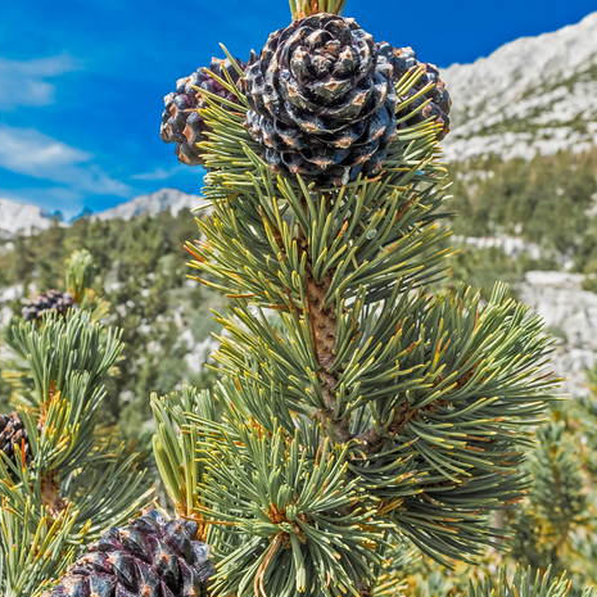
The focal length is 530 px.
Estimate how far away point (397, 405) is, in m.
0.19
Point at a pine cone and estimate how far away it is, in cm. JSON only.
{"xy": [321, 100], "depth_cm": 18.8}
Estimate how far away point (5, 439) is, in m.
0.19
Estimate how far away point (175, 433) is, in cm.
19.2
